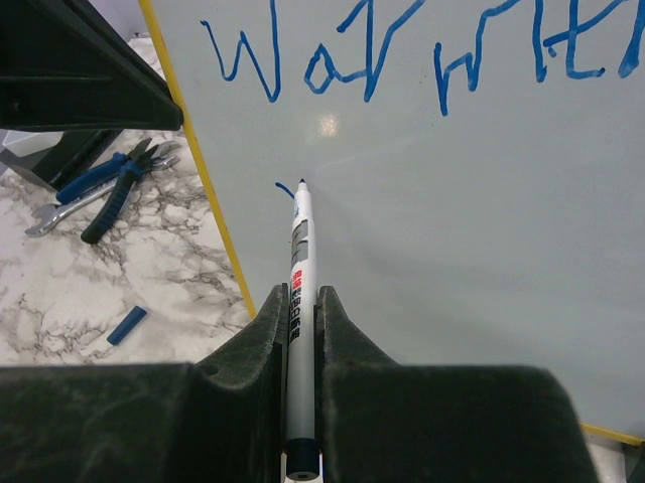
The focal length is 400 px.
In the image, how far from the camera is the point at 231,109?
0.195m

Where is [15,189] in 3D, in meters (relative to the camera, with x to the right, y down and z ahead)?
(-0.460, -0.082, 0.578)

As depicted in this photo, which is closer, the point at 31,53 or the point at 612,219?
the point at 612,219

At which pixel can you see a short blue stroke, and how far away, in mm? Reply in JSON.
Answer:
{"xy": [284, 187], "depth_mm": 209}

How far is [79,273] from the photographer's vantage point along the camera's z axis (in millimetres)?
442

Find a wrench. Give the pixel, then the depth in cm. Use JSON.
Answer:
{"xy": [112, 181], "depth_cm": 50.3}

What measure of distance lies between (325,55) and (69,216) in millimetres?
478

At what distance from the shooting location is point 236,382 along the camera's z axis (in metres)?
0.065

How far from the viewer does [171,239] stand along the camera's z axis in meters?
0.427

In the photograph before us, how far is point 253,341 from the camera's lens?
9.4cm

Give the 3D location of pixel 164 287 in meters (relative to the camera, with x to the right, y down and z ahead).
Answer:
(-0.161, 0.043, 0.394)

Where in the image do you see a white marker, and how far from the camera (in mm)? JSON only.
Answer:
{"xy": [299, 247], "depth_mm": 157}

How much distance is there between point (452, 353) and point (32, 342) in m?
0.420

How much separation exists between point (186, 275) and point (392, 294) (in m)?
0.246

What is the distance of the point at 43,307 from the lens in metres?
0.429

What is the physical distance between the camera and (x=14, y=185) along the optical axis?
584 mm

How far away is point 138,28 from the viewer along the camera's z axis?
78.4 cm

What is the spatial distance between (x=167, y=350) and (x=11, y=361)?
0.619 ft

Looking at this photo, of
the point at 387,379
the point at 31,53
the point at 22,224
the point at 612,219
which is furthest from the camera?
the point at 22,224

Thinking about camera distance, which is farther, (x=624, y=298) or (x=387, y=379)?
(x=624, y=298)
